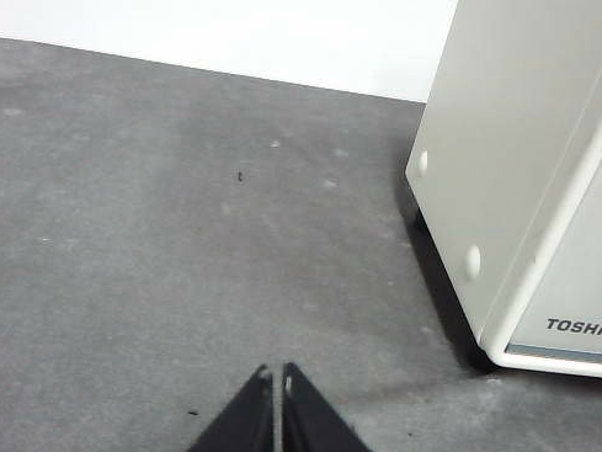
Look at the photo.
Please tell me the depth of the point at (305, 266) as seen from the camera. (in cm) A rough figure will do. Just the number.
36
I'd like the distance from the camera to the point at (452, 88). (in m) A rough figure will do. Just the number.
0.37
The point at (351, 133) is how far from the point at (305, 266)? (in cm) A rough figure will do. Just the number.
26
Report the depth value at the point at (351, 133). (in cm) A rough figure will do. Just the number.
58
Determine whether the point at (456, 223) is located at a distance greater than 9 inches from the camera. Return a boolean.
True
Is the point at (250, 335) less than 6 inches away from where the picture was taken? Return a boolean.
False
